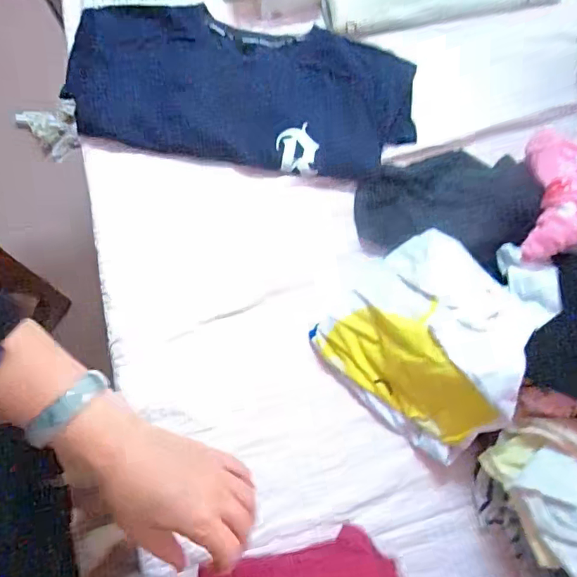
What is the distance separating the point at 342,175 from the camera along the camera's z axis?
613mm

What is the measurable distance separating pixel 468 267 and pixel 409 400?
15.0 cm

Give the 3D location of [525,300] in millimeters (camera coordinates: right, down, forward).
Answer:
(236, 12, 482)

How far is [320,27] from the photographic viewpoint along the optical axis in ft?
2.20

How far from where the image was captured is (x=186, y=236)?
0.60 meters

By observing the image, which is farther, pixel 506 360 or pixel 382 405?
pixel 382 405

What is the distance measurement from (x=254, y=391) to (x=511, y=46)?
0.59 meters

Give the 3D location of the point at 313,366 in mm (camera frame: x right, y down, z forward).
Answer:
(28, 88, 540)

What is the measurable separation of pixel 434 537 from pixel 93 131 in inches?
24.74

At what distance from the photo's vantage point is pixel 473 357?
1.475 ft

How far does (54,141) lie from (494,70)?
1.05 m

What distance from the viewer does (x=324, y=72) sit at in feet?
2.14

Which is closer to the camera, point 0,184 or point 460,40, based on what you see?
point 460,40

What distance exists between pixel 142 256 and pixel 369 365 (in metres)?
0.30

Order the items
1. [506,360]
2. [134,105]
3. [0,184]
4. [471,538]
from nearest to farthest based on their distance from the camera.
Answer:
1. [506,360]
2. [471,538]
3. [134,105]
4. [0,184]

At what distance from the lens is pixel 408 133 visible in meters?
0.63

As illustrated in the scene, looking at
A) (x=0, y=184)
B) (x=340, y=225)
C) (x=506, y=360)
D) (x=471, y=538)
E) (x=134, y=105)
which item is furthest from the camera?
(x=0, y=184)

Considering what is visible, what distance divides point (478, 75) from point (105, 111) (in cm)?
50.6

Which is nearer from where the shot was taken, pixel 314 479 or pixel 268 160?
pixel 314 479

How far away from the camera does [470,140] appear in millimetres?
633

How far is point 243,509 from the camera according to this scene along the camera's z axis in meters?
0.34

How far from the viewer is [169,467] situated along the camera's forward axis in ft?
1.03

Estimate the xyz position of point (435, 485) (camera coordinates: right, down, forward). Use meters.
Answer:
(0.155, 0.207, 0.506)
